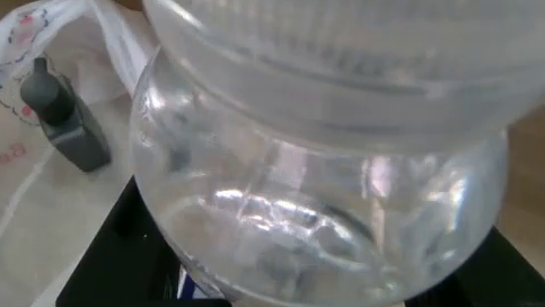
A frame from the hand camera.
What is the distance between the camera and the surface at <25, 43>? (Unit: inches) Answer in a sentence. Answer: In camera coordinates, the surface at <25, 43> has a depth of 11.5 in.
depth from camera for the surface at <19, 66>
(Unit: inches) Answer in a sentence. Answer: The depth of the surface at <19, 66> is 11.5 in.
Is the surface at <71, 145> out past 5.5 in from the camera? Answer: yep
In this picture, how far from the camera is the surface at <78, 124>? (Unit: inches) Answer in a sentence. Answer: The surface at <78, 124> appears at a camera distance of 11.1 in.
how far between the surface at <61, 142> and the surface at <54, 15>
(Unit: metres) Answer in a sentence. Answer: Measured point to point, the surface at <61, 142> and the surface at <54, 15> are 0.120 m apart.
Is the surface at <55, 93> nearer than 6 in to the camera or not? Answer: nope
